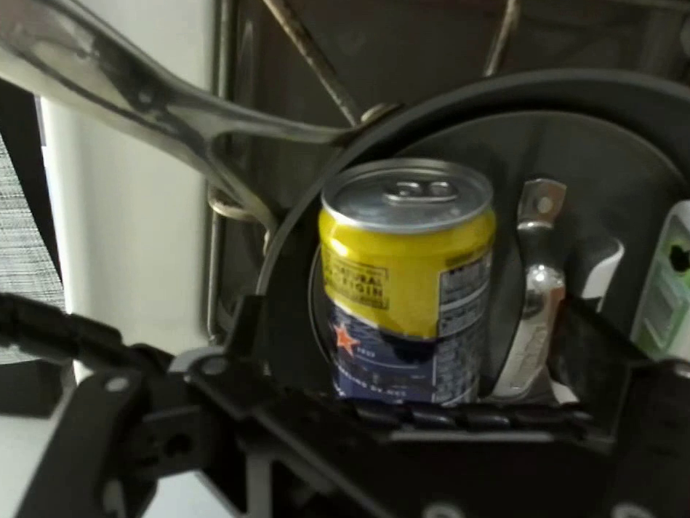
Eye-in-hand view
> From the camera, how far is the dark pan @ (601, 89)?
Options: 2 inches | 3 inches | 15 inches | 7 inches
7 inches
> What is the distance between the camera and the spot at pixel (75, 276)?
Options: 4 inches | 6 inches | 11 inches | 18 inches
11 inches
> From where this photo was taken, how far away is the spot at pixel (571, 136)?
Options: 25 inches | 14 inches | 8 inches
8 inches
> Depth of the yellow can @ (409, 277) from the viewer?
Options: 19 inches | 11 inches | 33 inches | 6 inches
6 inches
